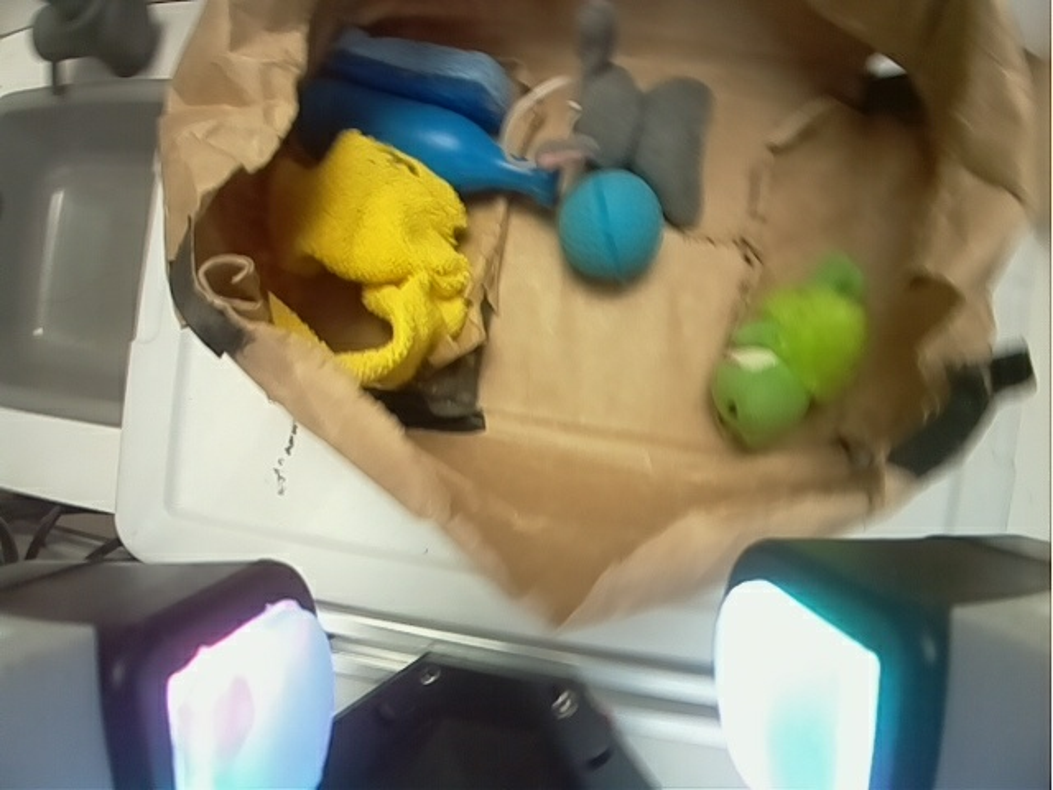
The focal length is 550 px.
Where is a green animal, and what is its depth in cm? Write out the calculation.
Location: (792, 361)
Edges: (716, 407), (863, 302)
Span in the image = sqrt((863 - 716)^2 + (407 - 302)^2) = 181 px
Physical span ≈ 6.4 cm
Distance from the camera = focal length * physical span / span in the image = 550 * 6.4 / 181 = 19.4 cm
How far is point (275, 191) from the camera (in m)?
0.195
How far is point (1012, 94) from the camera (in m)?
0.126
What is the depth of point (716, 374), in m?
0.208
